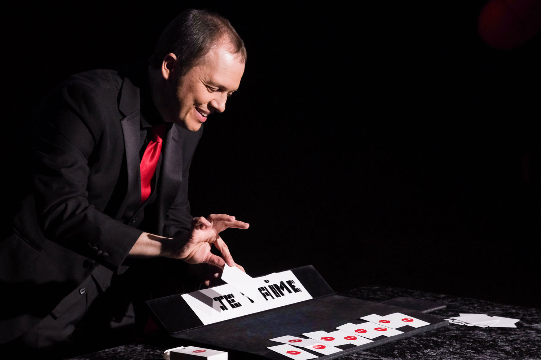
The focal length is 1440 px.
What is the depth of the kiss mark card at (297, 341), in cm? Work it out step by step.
Edges: (269, 339), (318, 342)
Actual size ≈ 9.9 cm
Apparent size = √((318 − 269)² + (342 − 339)²) = 49 px
Depth = focal length × actual size / apparent size = 1440 × 9.9 / 49 = 290.9 cm
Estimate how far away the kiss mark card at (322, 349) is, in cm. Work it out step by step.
Edges: (303, 346), (341, 350)
Actual size ≈ 7.8 cm
Apparent size = √((341 − 303)² + (350 − 346)²) = 38 px
Depth = focal length × actual size / apparent size = 1440 × 7.8 / 38 = 295.6 cm
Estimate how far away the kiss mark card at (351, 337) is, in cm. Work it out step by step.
Edges: (329, 332), (367, 343)
Actual size ≈ 8.2 cm
Apparent size = √((367 − 329)² + (343 − 332)²) = 40 px
Depth = focal length × actual size / apparent size = 1440 × 8.2 / 40 = 295.2 cm
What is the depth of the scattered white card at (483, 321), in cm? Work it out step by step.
Edges: (447, 319), (516, 326)
Actual size ≈ 15.1 cm
Apparent size = √((516 − 447)² + (326 − 319)²) = 69 px
Depth = focal length × actual size / apparent size = 1440 × 15.1 / 69 = 315.1 cm
